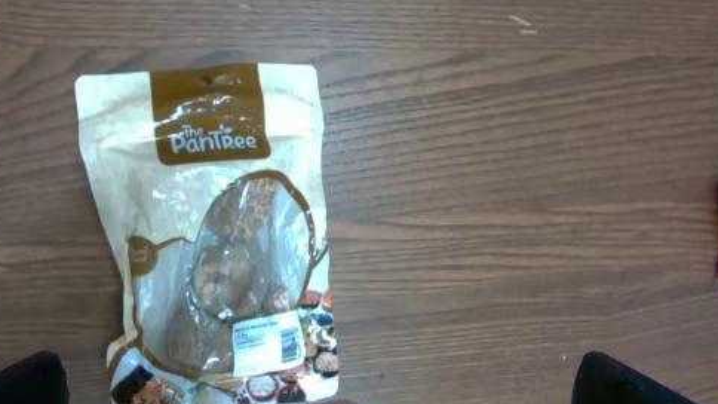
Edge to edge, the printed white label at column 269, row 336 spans 1.8 in.
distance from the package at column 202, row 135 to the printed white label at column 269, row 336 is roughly 5.3 in
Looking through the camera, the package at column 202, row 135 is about 11.7 in away.
